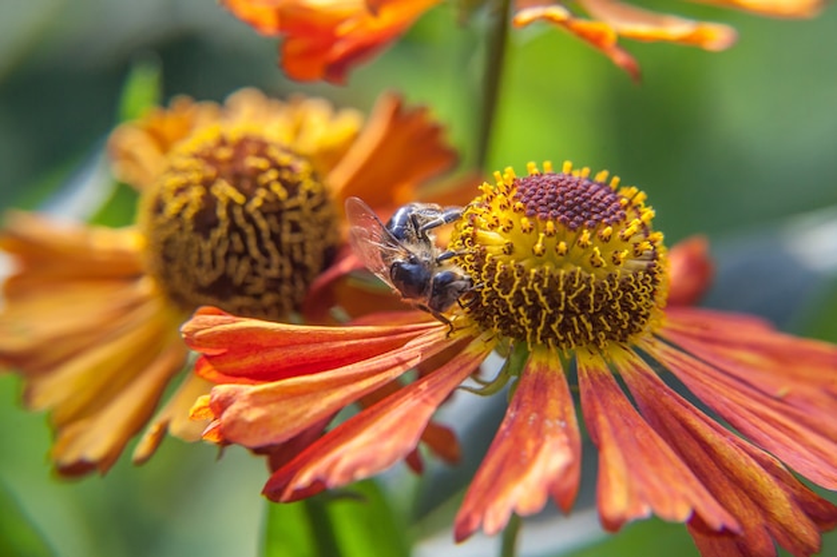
the yellow flower center ring at (563, 259), width
(in cm) Answer in JSON. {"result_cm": 1.8}
Measure the drooping petal at (309, 396) for me, longest side. (in cm) Answer in JSON. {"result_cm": 1.9}
Can you tell how far the orange flower at (552, 339) is from the camera, in cm? Answer in JSON. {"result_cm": 14.7}
In the actual world, the red-orange petal at (286, 346) is how far from the bee at (409, 253), in cm? Answer in JSON. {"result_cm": 1.3}
